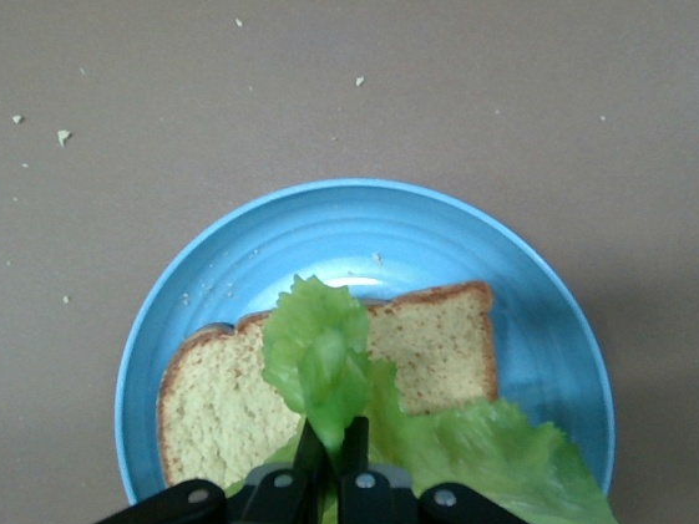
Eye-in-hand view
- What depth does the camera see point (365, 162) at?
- approximately 21.5 cm
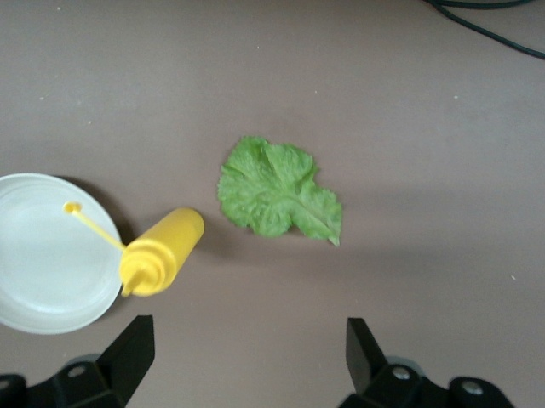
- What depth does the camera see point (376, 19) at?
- approximately 36.9 cm
